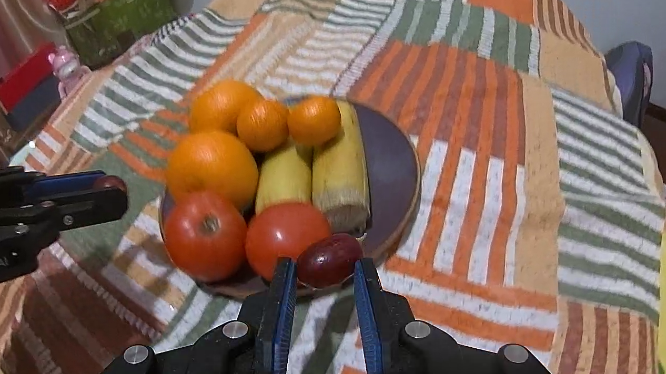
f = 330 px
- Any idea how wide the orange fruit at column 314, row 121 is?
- 33 mm
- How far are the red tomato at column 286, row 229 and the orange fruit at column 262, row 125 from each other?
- 80 mm
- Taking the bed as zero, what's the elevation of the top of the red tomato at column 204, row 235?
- 53 mm
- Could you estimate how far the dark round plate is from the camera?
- 224 mm
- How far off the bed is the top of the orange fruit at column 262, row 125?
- 56 mm
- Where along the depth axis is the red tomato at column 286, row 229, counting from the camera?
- 157 mm
